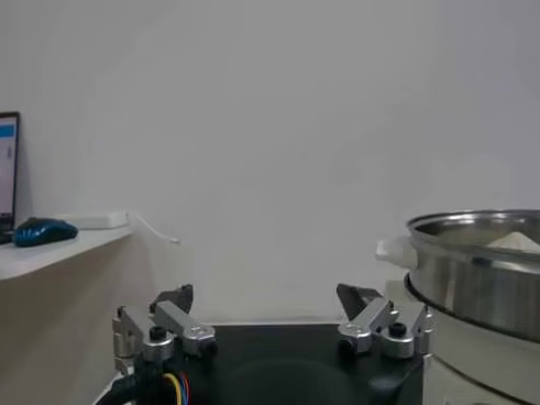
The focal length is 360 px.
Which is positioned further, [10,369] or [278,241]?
[10,369]

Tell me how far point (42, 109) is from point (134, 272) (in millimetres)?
379

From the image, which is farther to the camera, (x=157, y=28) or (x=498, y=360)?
(x=157, y=28)

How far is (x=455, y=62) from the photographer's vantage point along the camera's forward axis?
65.7 centimetres

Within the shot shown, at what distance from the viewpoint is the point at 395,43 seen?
25.95 inches

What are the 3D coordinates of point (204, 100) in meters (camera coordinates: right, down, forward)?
(-0.127, -0.193, 0.683)

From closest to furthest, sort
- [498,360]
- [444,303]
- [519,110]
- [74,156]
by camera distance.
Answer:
[498,360], [444,303], [519,110], [74,156]

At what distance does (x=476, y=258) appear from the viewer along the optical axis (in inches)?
12.53

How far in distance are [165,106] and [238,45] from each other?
7.01 inches

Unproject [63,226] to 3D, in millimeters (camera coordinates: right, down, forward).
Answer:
(-319, 36, 536)

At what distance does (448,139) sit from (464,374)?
44.4cm

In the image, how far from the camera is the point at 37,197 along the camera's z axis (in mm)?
712

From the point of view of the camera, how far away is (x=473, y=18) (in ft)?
2.13

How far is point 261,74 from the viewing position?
674mm

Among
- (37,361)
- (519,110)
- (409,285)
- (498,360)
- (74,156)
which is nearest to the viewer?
(498,360)

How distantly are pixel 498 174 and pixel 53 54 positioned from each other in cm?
87.6

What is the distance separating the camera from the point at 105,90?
691 mm

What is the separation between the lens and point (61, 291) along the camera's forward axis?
0.73 m

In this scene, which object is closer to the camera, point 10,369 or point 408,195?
point 408,195

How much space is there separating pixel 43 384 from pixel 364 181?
810mm

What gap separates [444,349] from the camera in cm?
35.9

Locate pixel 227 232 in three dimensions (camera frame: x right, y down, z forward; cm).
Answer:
(-8.5, 5.9, 70.2)

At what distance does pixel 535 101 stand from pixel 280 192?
1.540 ft
